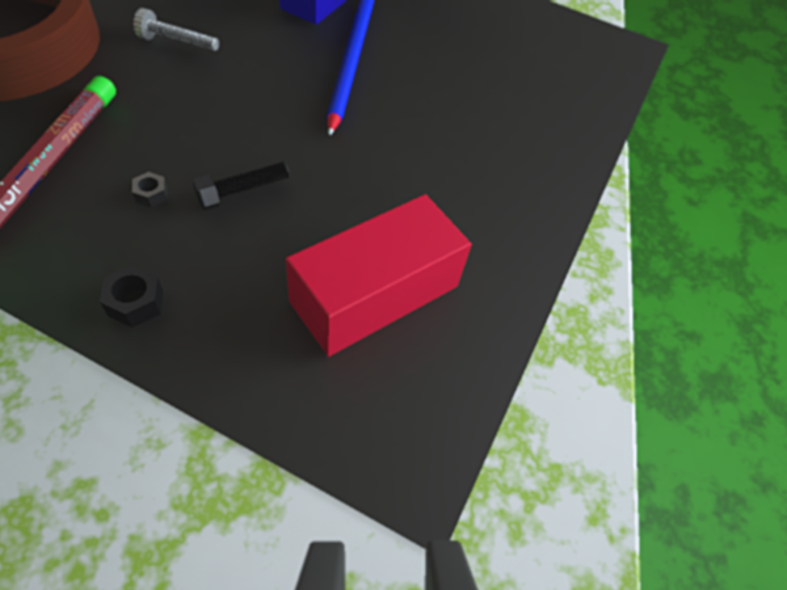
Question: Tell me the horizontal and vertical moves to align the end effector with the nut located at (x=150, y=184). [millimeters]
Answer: Left 101 millimeters, up 77 millimeters.

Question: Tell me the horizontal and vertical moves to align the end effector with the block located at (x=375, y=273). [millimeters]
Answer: Left 2 millimeters, up 46 millimeters.

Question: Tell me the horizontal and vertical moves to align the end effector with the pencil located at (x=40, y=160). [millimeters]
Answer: Left 145 millimeters, up 87 millimeters.

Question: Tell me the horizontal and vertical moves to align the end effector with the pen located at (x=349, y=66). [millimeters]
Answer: Left 16 millimeters, up 136 millimeters.

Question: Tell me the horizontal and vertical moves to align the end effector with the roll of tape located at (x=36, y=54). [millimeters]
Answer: Left 159 millimeters, up 135 millimeters.

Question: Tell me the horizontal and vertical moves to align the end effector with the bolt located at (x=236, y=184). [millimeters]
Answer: Left 63 millimeters, up 77 millimeters.

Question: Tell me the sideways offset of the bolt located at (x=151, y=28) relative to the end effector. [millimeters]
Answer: Left 119 millimeters.

